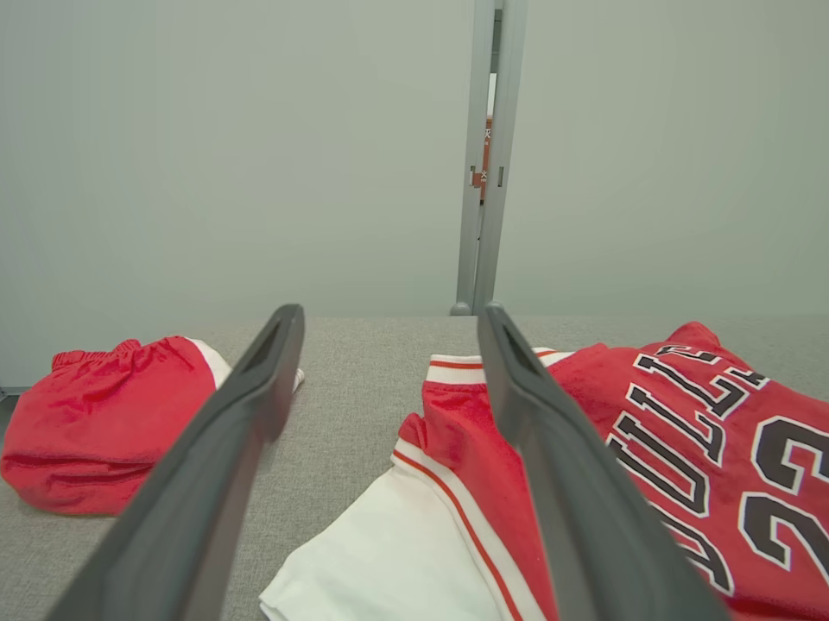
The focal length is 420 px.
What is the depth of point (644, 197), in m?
0.741
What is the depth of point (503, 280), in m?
0.806
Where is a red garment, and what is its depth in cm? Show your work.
Location: (103, 415)
Edge pixels: (31, 504), (159, 340)
Size in the image = √((159 − 31)² + (504 − 340)²) = 208 px
Actual size ≈ 15.7 cm
Distance = focal length × actual size / size in the image = 420 × 15.7 / 208 = 31.7 cm
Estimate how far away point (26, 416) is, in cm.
28.5
